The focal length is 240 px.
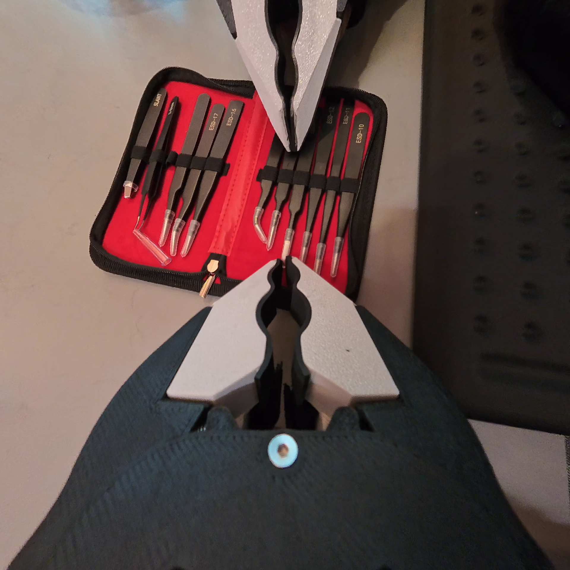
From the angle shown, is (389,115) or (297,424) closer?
(297,424)

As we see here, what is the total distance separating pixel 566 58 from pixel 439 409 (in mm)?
204

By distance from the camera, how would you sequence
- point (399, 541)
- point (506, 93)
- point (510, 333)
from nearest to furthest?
point (399, 541) < point (510, 333) < point (506, 93)

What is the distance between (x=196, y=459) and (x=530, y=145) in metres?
0.225

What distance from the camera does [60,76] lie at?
0.699ft

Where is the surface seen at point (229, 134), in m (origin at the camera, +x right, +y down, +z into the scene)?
(-0.041, -0.111, 0.176)

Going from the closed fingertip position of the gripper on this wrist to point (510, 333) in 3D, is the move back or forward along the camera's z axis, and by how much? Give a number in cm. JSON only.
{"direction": "back", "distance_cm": 2.8}

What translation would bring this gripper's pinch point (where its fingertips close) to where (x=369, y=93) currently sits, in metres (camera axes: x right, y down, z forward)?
(0.060, -0.121, 0.019)

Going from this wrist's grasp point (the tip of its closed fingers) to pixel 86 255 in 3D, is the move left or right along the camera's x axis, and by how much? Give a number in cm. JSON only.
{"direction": "left", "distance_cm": 14.5}

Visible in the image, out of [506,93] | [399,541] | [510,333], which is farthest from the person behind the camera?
[506,93]

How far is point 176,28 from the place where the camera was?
0.702 feet

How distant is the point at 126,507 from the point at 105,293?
0.534 ft

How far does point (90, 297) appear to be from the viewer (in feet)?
0.551

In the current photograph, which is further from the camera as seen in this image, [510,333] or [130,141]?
[130,141]

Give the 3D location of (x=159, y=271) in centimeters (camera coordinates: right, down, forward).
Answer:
(-8.2, -0.9, 15.7)

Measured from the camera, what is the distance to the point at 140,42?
0.214m

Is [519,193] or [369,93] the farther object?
[369,93]

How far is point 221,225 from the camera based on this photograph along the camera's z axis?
165 mm

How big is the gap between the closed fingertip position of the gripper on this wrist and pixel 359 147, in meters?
0.097

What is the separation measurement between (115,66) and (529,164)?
0.325m

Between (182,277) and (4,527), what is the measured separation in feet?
0.585

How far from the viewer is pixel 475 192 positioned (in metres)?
0.141

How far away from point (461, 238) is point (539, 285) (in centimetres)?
4.5

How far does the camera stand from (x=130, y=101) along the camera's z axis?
201mm

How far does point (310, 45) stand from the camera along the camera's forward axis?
0.131m

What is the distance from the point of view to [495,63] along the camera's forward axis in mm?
157

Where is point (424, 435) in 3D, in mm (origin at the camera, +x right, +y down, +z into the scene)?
(32, 35, 55)
